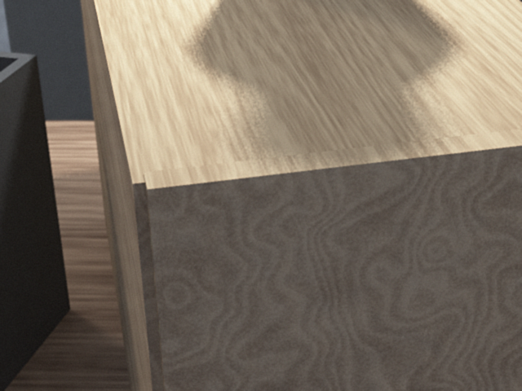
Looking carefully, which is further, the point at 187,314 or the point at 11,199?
the point at 11,199

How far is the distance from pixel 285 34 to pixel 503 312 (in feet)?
0.427

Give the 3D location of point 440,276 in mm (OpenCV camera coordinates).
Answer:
(54, 24, 335)

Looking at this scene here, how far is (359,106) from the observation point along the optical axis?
348mm

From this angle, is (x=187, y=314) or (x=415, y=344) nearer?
(x=187, y=314)

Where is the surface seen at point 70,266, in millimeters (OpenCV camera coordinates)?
(-127, 48, 745)

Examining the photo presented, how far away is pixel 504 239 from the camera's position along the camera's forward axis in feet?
1.093

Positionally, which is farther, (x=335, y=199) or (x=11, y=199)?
(x=11, y=199)

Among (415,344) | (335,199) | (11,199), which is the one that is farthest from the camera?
(11,199)

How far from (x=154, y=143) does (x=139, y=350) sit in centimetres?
10.8

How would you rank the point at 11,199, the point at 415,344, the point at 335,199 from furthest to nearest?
the point at 11,199
the point at 415,344
the point at 335,199

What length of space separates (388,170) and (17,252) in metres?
0.358

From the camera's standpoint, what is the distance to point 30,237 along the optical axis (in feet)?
2.094

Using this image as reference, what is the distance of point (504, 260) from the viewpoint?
13.26 inches

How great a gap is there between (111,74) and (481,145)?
0.427ft

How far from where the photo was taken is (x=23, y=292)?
25.10 inches

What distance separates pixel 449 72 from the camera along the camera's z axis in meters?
0.370

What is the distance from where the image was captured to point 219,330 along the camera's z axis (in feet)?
1.077

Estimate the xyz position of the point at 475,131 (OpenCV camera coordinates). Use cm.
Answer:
(6.3, -1.9, 32.9)

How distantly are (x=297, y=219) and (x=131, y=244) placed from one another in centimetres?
7.3

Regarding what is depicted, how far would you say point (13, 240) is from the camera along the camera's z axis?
2.032ft

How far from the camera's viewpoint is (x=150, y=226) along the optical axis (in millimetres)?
308

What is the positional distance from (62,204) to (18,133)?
0.216 m
